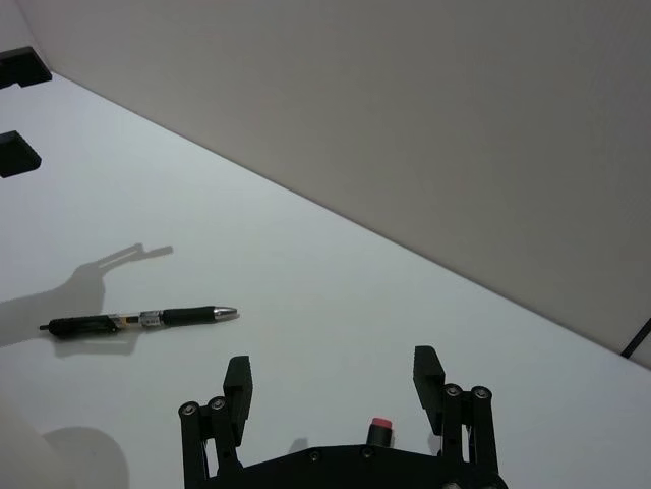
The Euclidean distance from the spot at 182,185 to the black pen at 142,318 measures 20 centimeters.
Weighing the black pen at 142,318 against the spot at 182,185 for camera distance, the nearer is the black pen at 142,318.
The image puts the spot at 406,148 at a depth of 30 centimeters.
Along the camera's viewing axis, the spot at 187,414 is 14 centimeters out.
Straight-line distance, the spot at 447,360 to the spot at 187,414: 19 centimeters.
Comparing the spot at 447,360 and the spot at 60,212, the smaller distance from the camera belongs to the spot at 447,360.
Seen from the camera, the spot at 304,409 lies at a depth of 25 centimeters.
